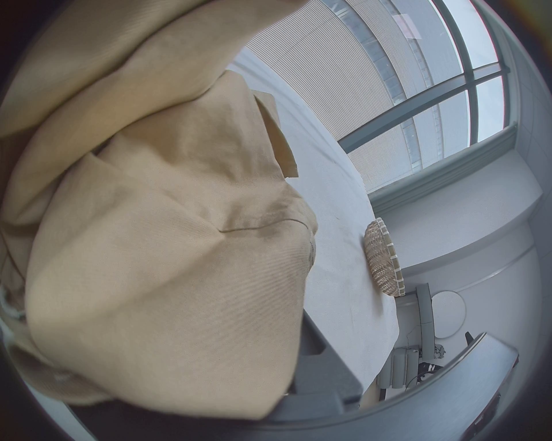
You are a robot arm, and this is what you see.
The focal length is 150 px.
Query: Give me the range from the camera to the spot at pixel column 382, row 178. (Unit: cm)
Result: 140.9
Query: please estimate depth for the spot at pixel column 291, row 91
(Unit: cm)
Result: 65.7
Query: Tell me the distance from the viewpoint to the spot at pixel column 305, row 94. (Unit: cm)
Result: 91.8
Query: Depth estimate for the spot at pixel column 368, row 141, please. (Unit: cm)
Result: 110.7
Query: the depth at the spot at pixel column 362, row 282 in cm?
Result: 32.8
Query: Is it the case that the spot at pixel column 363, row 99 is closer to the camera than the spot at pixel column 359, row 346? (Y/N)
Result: N
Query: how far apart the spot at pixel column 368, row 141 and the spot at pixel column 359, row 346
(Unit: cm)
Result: 147.1
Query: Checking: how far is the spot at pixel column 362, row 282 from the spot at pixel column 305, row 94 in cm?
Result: 126.8
